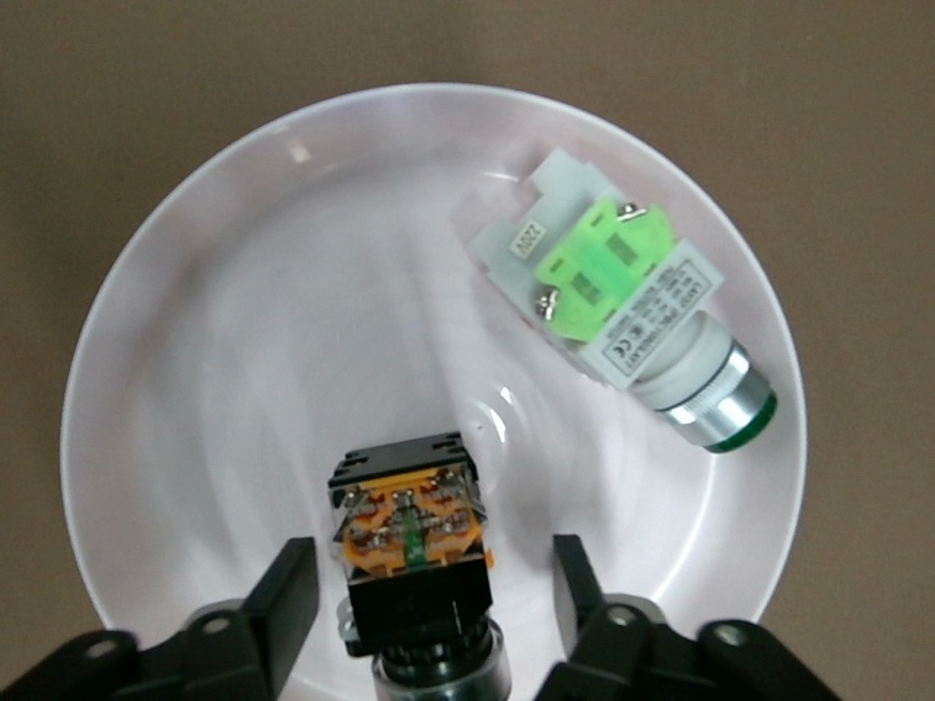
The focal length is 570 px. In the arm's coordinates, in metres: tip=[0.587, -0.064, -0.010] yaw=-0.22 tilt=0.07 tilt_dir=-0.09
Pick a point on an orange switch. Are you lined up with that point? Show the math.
Orange switch: pixel (412, 549)
Going straight down, the gripper lands at: (433, 558)
Offset right in the picture ~ -0.004 m
Offset up in the picture ~ 0.019 m
Picture right, in the arm's axes = (cos(yaw), sin(yaw)) = (cos(-0.22), sin(-0.22)) = (0.976, -0.218)
Picture up, in the arm's axes = (-sin(yaw), cos(yaw)) = (0.218, 0.976)
Move = offset right * picture right + offset up * picture up = -0.004 * (0.976, -0.218) + 0.019 * (0.218, 0.976) = (0.000, 0.019) m
Target = tip + move = (0.587, -0.064) + (0.000, 0.019) = (0.587, -0.045) m
Length of the move = sqrt(0.000**2 + 0.019**2) = 0.019 m
Lined up (within 0.02 m)? 0.019 < 0.02, so yes
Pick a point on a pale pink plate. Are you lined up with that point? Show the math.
Pale pink plate: pixel (221, 338)
Going straight down, the gripper lands at: (433, 558)
Offset right in the picture ~ -0.054 m
Offset up in the picture ~ 0.066 m
Picture right, in the arm's axes = (cos(yaw), sin(yaw)) = (cos(-0.22), sin(-0.22)) = (0.976, -0.218)
Picture up, in the arm's axes = (-sin(yaw), cos(yaw)) = (0.218, 0.976)
Move = offset right * picture right + offset up * picture up = -0.054 * (0.976, -0.218) + 0.066 * (0.218, 0.976) = (-0.038, 0.076) m
Target = tip + move = (0.587, -0.064) + (-0.038, 0.076) = (0.549, 0.012) m
Length of the move = sqrt((-0.038)**2 + 0.076**2) = 0.085 m
Lined up (within 0.02 m)? 0.085 >= 0.02, so no
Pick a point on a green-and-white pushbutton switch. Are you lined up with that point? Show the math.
Green-and-white pushbutton switch: pixel (621, 307)
Going straight down, the gripper lands at: (433, 558)
Offset right in the picture ~ 0.043 m
Offset up in the picture ~ 0.072 m
Picture right, in the arm's axes = (cos(yaw), sin(yaw)) = (cos(-0.22), sin(-0.22)) = (0.976, -0.218)
Picture up, in the arm's axes = (-sin(yaw), cos(yaw)) = (0.218, 0.976)
Move = offset right * picture right + offset up * picture up = 0.043 * (0.976, -0.218) + 0.072 * (0.218, 0.976) = (0.058, 0.061) m
Target = tip + move = (0.587, -0.064) + (0.058, 0.061) = (0.645, -0.003) m
Length of the move = sqrt(0.058**2 + 0.061**2) = 0.084 m
Lined up (within 0.02 m)? 0.084 >= 0.02, so no
